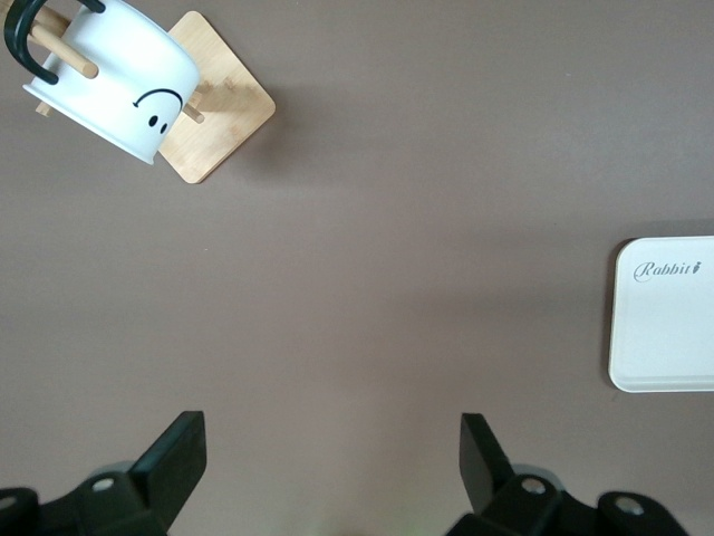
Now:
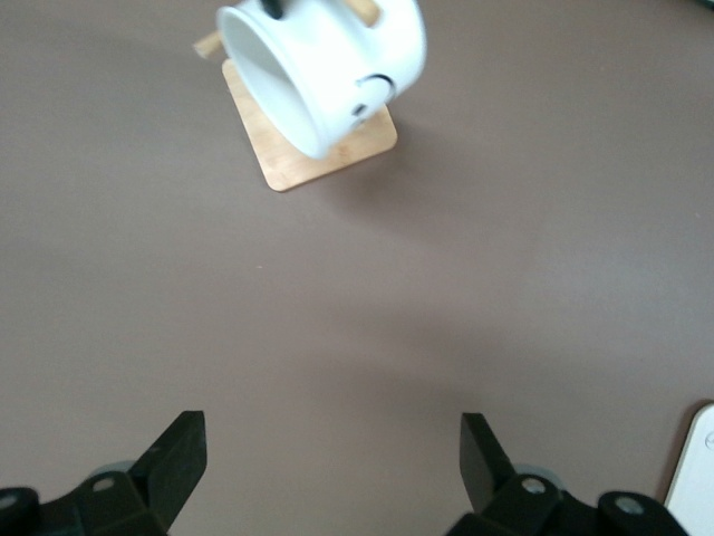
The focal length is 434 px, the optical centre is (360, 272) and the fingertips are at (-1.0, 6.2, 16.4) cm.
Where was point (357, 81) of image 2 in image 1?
[135, 104]
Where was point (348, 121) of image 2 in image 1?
[148, 132]
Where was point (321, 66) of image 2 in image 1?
[99, 106]
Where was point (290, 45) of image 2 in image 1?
[71, 101]
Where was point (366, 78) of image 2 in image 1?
[139, 99]
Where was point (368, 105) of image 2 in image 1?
[158, 115]
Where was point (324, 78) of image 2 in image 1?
[105, 114]
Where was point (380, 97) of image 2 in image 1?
[167, 105]
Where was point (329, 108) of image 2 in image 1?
[123, 132]
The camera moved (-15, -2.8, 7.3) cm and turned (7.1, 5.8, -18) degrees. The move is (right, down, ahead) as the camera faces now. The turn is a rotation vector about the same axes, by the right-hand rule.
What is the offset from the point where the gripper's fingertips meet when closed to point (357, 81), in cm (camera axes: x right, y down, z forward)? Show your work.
Match in image 1: (135, 104)
Lens distortion: small
Without the rotation = (135, 104) rotated by (-7.1, -5.8, 18) degrees = (146, 89)
Parallax in x = 146 − 357 = -211 px
Pixels from centre = 146 − 360 = -214 px
Depth = (focal length × move right − pixels from centre × move ahead) ÷ parallax = (434 × (-15) − (-214) × 7.3) ÷ (-211) = (-6510 − (-1562.2)) ÷ (-211) = -4947.8 ÷ (-211) = 23.4 cm
Right of the camera = (x − centre x) × depth ÷ focal length = (357 − 360) × 23.4 ÷ 434 = -0.2 cm
Down from the camera = (y − centre y) × depth ÷ focal length = (81 − 272) × 23.4 ÷ 434 = -10.3 cm
From the fingertips = (right, down, depth) − fingertips = (-0.2, -10.3, 23.4) − (-1.0, 6.2, 16.4) = (0.8, -16.5, 7.0) cm
Between the fingers? no
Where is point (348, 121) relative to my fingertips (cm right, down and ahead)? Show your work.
Match in image 1: (148, 132)
Lens distortion: small
Without the rotation = (148, 132) rotated by (-7.1, -5.8, 18) degrees = (149, 118)
Parallax in x = 149 − 348 = -199 px
Pixels from centre = 149 − 360 = -211 px
Depth = (focal length × move right − pixels from centre × move ahead) ÷ parallax = (434 × (-15) − (-211) × 7.3) ÷ (-199) = (-6510 − (-1540.3)) ÷ (-199) = -4969.7 ÷ (-199) = 25.0 cm
Right of the camera = (x − centre x) × depth ÷ focal length = (348 − 360) × 25.0 ÷ 434 = -0.7 cm
Down from the camera = (y − centre y) × depth ÷ focal length = (121 − 272) × 25.0 ÷ 434 = -8.7 cm
From the fingertips = (right, down, depth) − fingertips = (-0.7, -8.7, 25.0) − (-1.0, 6.2, 16.4) = (0.3, -14.9, 8.6) cm
Between the fingers? no
